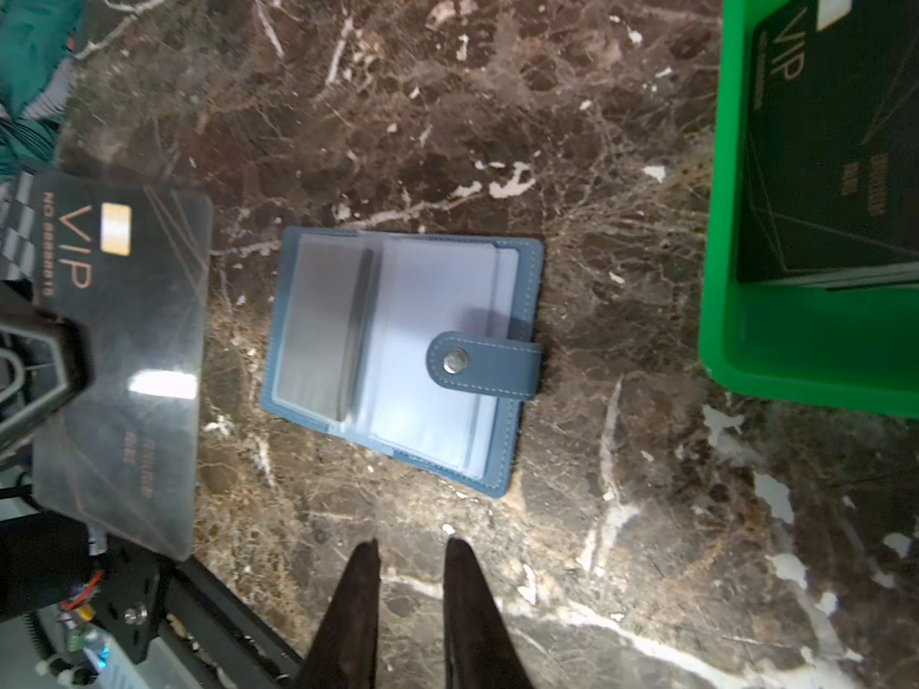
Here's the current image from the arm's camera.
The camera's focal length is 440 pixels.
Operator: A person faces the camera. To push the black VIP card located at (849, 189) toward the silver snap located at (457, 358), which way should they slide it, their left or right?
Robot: right
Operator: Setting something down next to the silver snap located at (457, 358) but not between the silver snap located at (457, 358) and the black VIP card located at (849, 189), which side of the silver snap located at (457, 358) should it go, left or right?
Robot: left
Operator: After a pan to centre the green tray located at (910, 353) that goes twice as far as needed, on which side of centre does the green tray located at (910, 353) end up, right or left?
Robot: left
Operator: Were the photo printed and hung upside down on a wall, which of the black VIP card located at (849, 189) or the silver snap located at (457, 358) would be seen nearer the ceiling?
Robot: the silver snap
